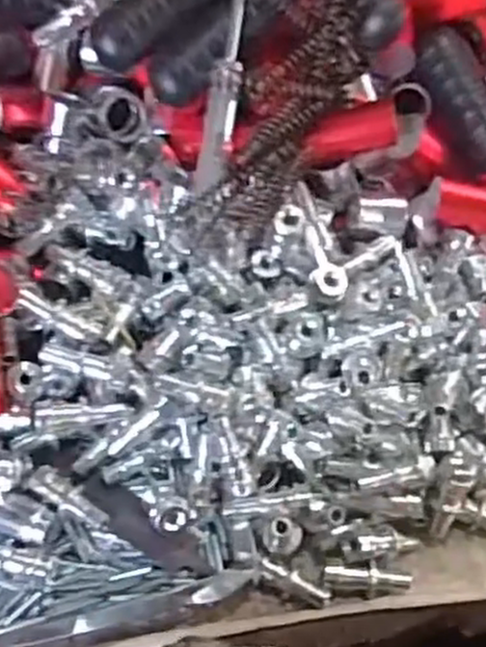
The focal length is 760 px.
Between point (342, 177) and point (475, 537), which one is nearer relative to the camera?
point (475, 537)

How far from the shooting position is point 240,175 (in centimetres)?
45.8

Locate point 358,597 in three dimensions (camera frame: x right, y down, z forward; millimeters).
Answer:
(68, 162, 427)

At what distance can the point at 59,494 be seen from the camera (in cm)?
44.0

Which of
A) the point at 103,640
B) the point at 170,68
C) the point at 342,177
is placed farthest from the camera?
the point at 342,177

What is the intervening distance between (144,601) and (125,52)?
31.9 cm

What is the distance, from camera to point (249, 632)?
16.37 inches

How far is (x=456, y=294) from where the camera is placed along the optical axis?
51.3cm

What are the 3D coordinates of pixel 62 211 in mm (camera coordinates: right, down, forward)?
(-107, -64, 472)

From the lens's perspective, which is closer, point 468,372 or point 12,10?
point 468,372

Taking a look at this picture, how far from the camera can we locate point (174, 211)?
0.469 m

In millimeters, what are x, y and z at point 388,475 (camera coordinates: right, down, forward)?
(85, 89, 433)

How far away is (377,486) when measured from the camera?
43.0cm

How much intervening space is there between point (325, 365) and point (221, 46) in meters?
0.196

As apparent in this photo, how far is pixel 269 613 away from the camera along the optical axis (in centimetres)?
43.1

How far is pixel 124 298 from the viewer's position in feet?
1.560

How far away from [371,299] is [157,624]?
0.233m

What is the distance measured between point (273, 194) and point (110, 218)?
10.0 cm

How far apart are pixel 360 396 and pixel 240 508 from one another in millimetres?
98

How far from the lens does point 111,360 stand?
17.87 inches

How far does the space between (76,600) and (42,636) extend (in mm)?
29

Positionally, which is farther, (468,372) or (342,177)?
(342,177)

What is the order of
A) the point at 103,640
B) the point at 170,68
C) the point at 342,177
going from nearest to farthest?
the point at 103,640
the point at 170,68
the point at 342,177
